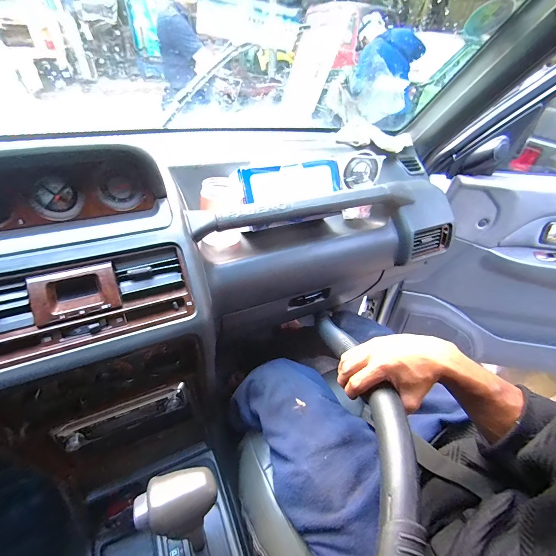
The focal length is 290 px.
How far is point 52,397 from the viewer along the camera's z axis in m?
0.38

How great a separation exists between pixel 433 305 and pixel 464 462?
642 millimetres

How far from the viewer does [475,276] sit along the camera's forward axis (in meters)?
0.94

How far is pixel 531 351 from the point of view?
1.05m

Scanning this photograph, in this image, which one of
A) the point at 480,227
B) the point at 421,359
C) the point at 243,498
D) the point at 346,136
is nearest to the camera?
the point at 421,359

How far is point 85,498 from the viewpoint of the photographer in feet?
1.69

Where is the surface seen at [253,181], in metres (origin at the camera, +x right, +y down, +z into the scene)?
(-0.040, -0.156, 0.478)

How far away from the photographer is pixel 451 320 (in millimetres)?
991

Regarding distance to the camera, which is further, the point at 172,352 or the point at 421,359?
the point at 172,352

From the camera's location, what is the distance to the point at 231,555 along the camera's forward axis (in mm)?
453

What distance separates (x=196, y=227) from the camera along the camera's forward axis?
16.55 inches

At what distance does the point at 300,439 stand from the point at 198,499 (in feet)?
0.53

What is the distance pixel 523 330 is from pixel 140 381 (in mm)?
1223

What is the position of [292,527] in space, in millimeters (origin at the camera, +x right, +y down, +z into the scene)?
(21, 365, 432)

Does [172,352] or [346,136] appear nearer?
[172,352]

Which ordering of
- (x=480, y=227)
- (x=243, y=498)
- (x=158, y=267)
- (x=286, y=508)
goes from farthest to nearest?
(x=480, y=227) → (x=243, y=498) → (x=286, y=508) → (x=158, y=267)

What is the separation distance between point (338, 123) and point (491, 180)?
417 mm

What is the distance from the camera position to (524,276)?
86.8 centimetres

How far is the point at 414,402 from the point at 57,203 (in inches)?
19.64

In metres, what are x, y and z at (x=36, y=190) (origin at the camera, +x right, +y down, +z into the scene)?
(-0.309, -0.112, 0.377)

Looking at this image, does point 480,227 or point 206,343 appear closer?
point 206,343

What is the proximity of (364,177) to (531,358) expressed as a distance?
102.8 centimetres

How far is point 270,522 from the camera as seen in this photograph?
1.452 ft
